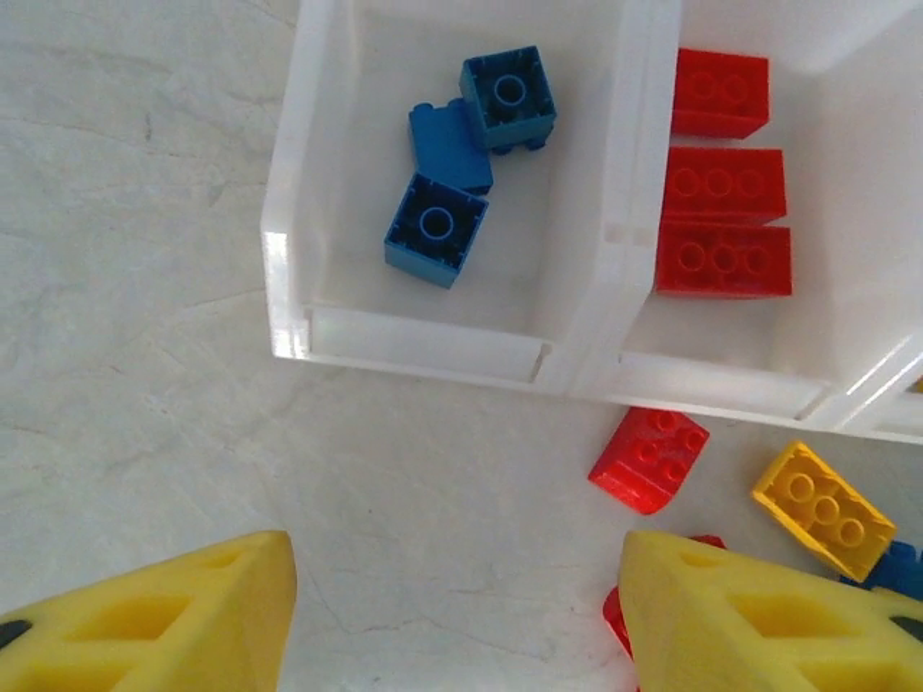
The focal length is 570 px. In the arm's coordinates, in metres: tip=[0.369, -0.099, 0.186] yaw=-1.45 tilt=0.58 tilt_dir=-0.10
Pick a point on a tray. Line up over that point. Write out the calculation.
Tray: at (433, 353)
Where the gripper would land: (403, 465)
Offset right in the picture: about 0.010 m
Offset up in the picture: about 0.047 m
Picture right, in the arm's axes = (cos(yaw), sin(yaw)) = (cos(-1.45), sin(-1.45)) = (0.121, -0.993)
Picture up, in the arm's axes = (-sin(yaw), cos(yaw)) = (0.993, 0.121)
Move = offset right * picture right + offset up * picture up = 0.010 * (0.121, -0.993) + 0.047 * (0.993, 0.121) = (0.048, -0.004) m
New position = tip + move = (0.369, -0.099) + (0.048, -0.004) = (0.417, -0.103) m
Distance to move = sqrt(0.048^2 + (-0.004)^2) = 0.048 m
Lined up already (within 0.02 m)? 0.048 >= 0.02, so no
